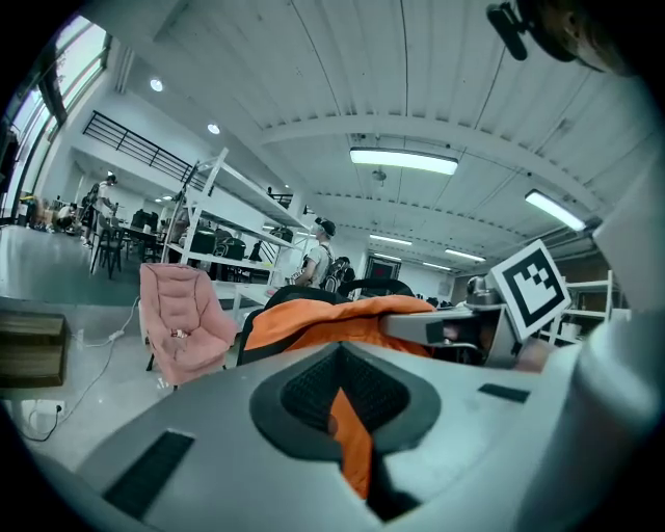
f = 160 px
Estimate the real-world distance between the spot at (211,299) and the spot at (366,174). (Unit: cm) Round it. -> They're about 275 centimeters apart.
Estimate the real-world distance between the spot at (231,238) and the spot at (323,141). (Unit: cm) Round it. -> They're about 180 centimeters apart.
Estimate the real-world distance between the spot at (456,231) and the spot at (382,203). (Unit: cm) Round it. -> They're about 200 centimeters apart.
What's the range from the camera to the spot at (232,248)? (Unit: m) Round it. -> Roughly 1.60 meters.
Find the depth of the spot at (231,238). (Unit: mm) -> 1625 millimeters.
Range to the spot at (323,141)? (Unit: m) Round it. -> The depth is 1.88 meters.
